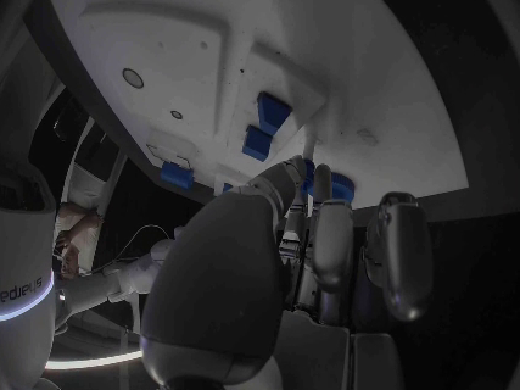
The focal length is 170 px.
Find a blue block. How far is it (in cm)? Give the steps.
Pixel: (272, 113)
Opposite edges: (261, 128), (277, 98)
Apparent size = sqrt((277 - 261)^2 + (128 - 98)^2) = 34 px
Real size: about 1.9 cm
Depth = focal length * real size / apparent size = 170 * 1.9 / 34 = 9.5 cm
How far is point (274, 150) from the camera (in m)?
0.15
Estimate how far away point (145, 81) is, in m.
0.10
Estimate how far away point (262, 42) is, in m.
0.07
